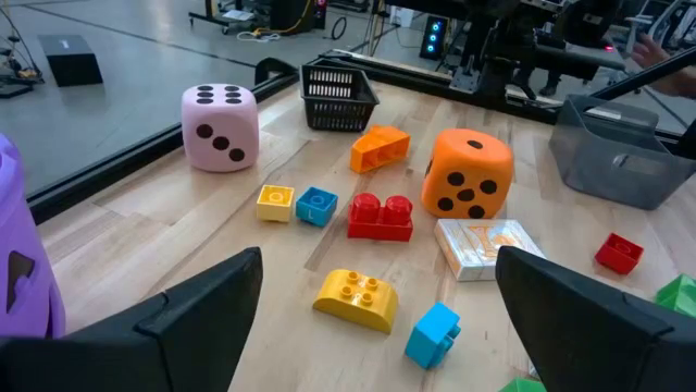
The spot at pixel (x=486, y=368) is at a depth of 25 centimeters.
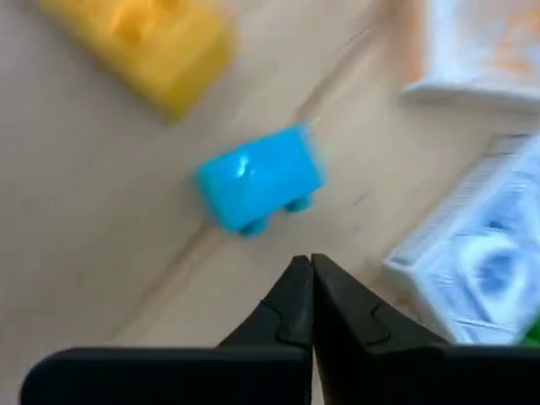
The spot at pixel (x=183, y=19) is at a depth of 11 centimeters.
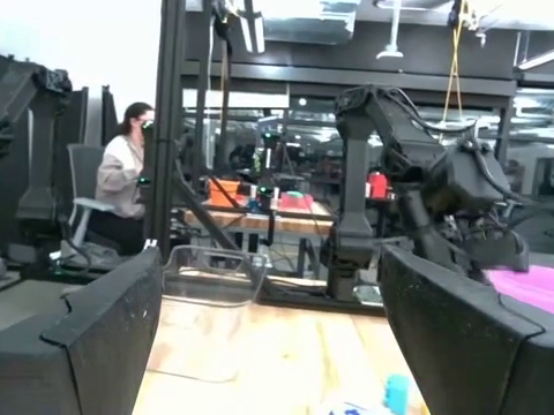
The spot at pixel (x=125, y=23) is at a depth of 388 centimeters.
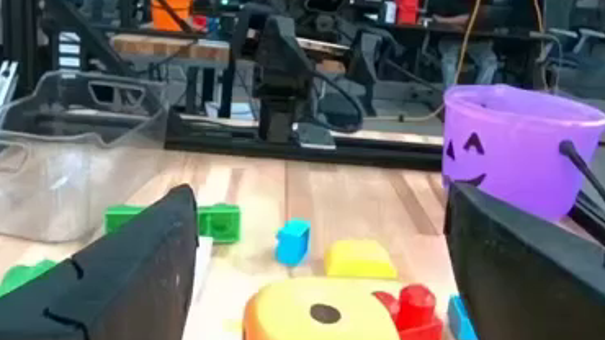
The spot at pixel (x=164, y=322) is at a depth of 9 centimeters.
